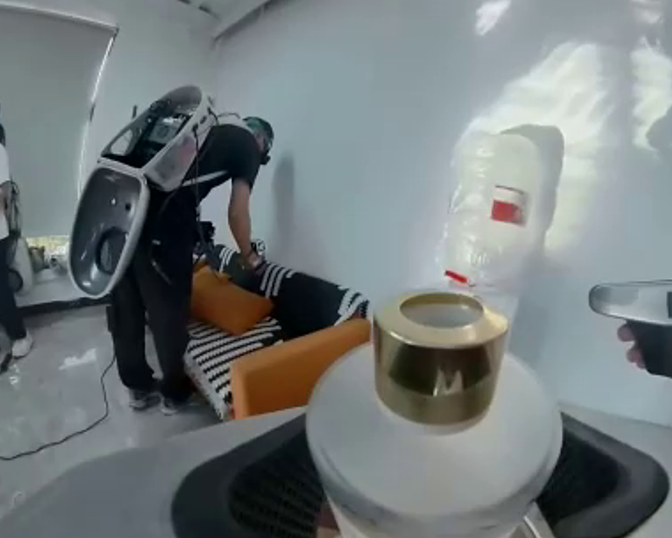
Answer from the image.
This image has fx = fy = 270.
quick q: the spot at (389, 108) farther from cam than the gold cap at (442, 354)?
Yes.

From the camera, how far is the spot at (336, 301) (m)?
~1.36 m.

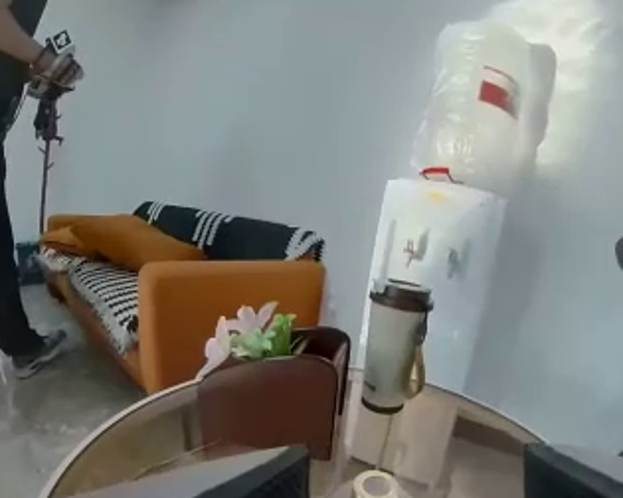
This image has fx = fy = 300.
quick q: the spot at (214, 139) farther from cam than the spot at (564, 133)?
Yes.

From the camera, how far is the orange sofa at (186, 297) (m)?
~0.78 m.

